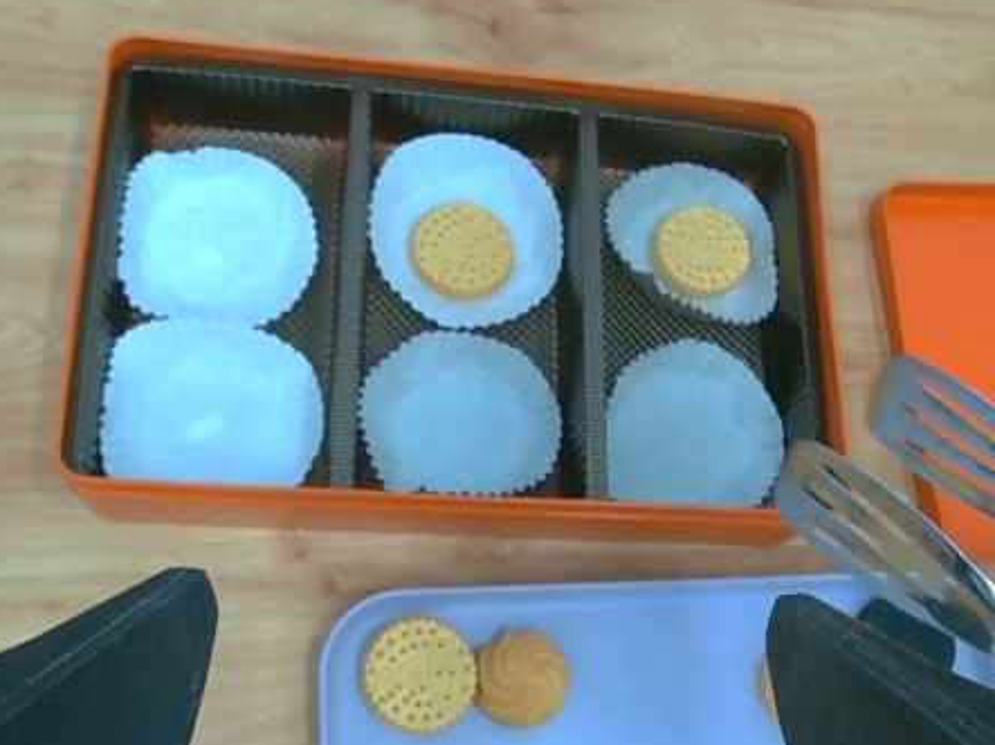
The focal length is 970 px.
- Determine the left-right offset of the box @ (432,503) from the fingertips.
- 25 millimetres to the left or so.
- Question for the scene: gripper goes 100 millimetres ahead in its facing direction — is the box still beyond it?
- yep
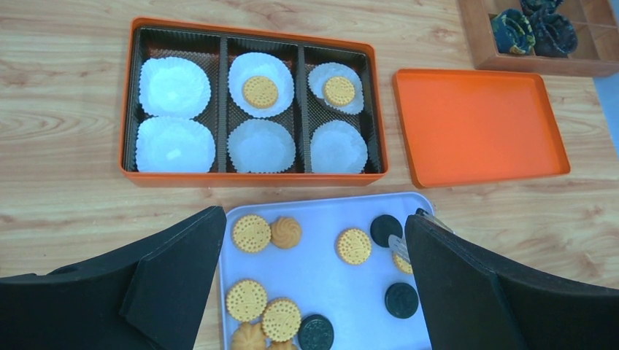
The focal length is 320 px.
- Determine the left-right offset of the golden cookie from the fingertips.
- 80 millimetres to the left or so.
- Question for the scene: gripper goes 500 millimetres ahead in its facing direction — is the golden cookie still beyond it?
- nope
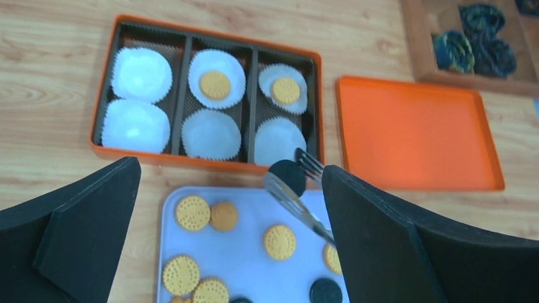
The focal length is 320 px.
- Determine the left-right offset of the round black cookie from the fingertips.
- 62 millimetres to the right or so.
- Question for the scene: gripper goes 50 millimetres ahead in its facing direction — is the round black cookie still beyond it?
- yep
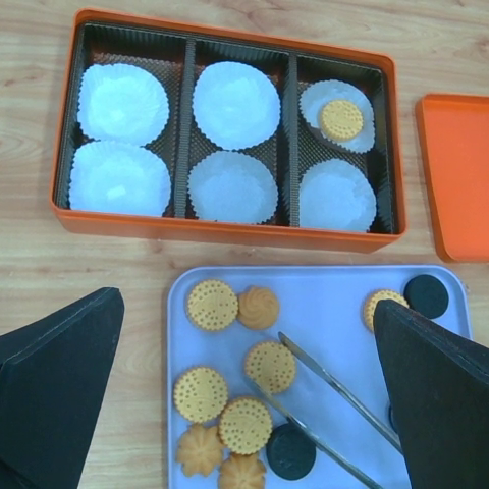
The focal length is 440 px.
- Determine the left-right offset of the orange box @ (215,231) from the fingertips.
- 32 millimetres to the left or so.
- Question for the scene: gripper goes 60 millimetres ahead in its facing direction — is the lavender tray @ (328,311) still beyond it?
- yep
